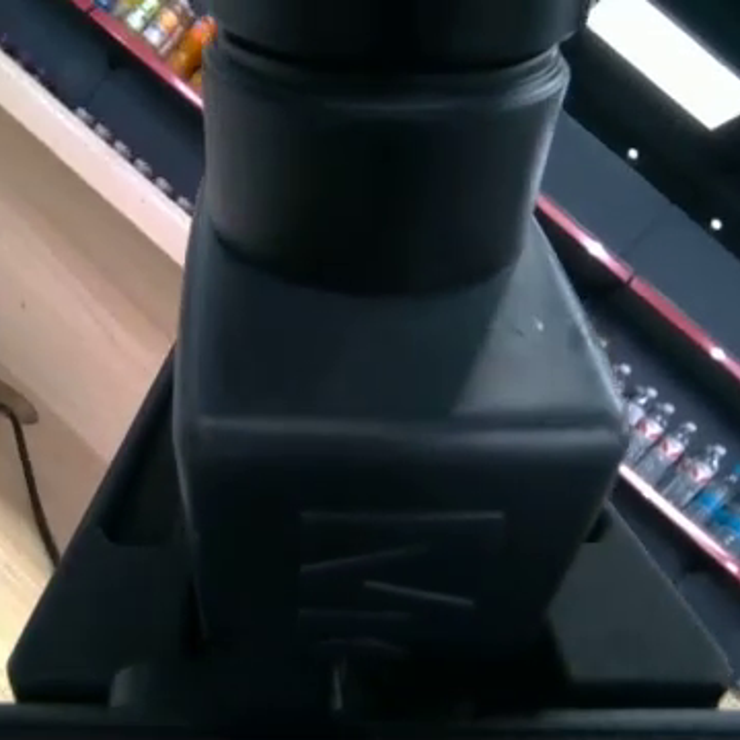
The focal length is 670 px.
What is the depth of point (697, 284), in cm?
204.4
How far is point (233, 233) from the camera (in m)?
0.066
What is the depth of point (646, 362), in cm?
200.1
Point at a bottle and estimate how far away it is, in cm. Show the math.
Location: (701, 465)
Edge pixels: (667, 498), (719, 446)
Apparent size = sqrt((719 - 667)^2 + (498 - 446)^2) = 74 px
Real size: about 22.5 cm
Distance from the camera = focal length * real size / apparent size = 670 * 22.5 / 74 = 203.7 cm
